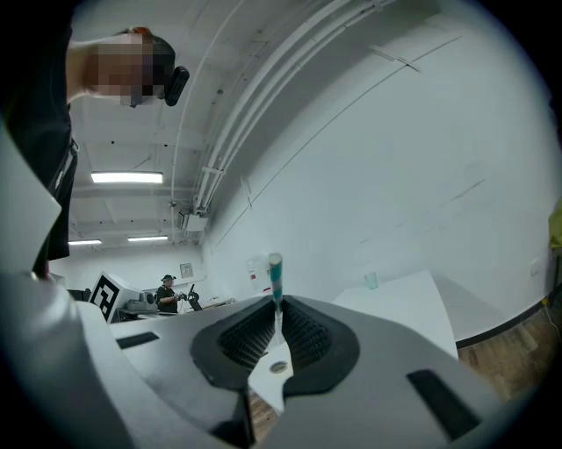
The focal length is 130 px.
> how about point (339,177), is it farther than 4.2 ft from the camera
no
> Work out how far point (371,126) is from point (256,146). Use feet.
4.9 ft
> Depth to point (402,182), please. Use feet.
2.2 ft
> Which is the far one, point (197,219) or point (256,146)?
point (197,219)
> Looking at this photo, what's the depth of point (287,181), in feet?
4.5 ft
